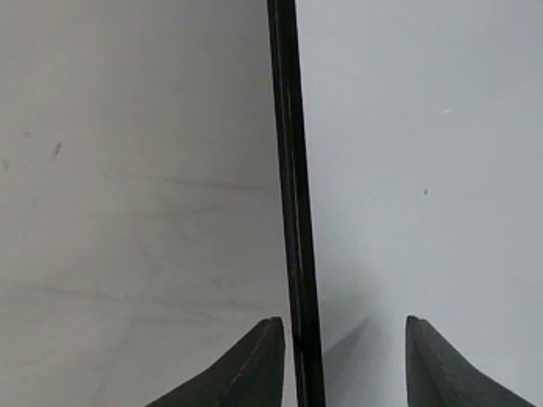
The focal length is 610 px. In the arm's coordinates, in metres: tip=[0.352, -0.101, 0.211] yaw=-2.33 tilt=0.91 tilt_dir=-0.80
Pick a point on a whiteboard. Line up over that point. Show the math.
Whiteboard: at (511, 150)
Where the gripper would land: (341, 327)
Error right in the image ≈ 0.059 m
Error up in the image ≈ 0.056 m
Image right, in the arm's axes = (cos(yaw), sin(yaw)) = (cos(-2.33), sin(-2.33)) = (-0.688, -0.725)
Image up, in the arm's axes = (-sin(yaw), cos(yaw)) = (0.725, -0.688)
Move = error right * image right + error up * image up = 0.059 * (-0.688, -0.725) + 0.056 * (0.725, -0.688) = (0.000, -0.081) m
Target = tip + move = (0.352, -0.101) + (0.000, -0.081) = (0.352, -0.182) m
Length of the move = sqrt(0.000^2 + (-0.081)^2) = 0.081 m
Lined up to begin with (within 0.02 m)? 0.081 >= 0.02, so no
